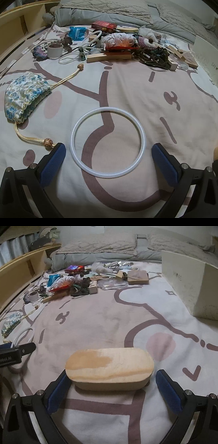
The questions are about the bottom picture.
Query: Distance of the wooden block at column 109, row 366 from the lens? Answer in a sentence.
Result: That's 85 mm.
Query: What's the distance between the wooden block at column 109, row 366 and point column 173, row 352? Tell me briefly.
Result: Roughly 82 mm.
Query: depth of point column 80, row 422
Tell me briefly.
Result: Close to 68 mm.
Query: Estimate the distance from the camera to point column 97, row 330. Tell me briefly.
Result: Close to 147 mm.
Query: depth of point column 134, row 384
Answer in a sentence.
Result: The camera is 76 mm from point column 134, row 384.
